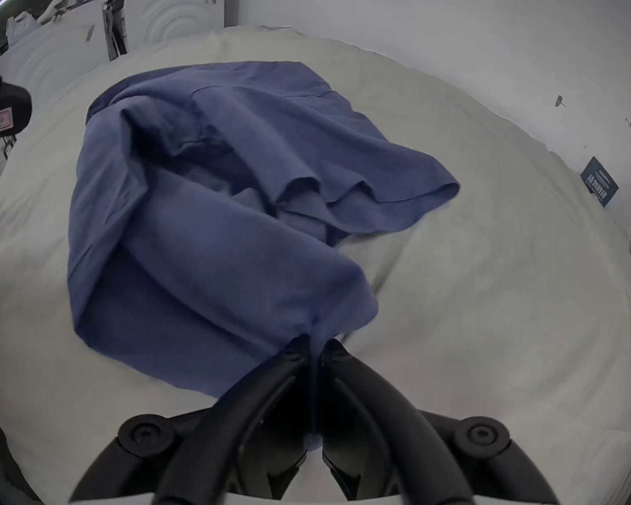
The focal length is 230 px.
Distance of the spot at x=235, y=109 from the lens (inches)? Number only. 5.4
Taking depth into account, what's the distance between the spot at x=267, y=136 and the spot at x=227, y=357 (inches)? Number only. 4.9
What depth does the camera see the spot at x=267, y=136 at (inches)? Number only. 5.0
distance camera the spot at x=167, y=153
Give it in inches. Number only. 5.7
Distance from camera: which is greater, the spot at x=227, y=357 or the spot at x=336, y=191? spot at x=336, y=191
